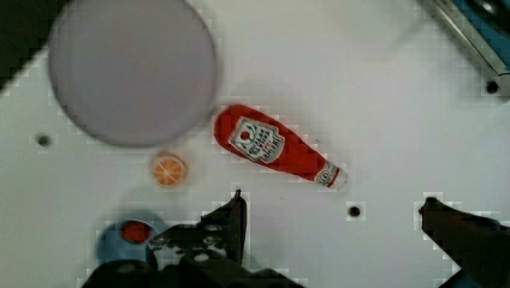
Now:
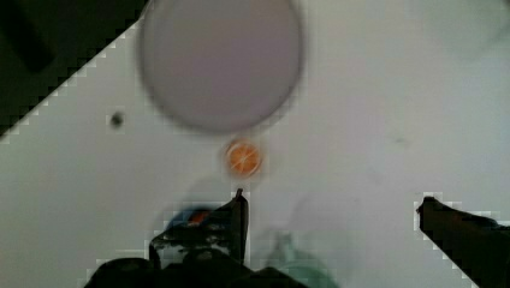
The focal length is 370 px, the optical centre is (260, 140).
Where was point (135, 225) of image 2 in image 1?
hidden
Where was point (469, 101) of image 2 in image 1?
out of view
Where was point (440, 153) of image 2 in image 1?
out of view
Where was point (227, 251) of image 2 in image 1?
on the gripper
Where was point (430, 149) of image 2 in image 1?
out of view
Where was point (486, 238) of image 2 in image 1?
on the gripper
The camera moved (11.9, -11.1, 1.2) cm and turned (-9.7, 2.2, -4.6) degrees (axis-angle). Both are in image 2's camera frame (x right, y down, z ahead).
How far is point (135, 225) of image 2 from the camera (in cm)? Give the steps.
Same point in image 1: hidden, so can't triangulate
Depth ≈ 55.4 cm
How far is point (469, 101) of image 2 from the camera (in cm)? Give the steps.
Same point in image 1: out of view, so can't triangulate
Depth ≈ 54.9 cm
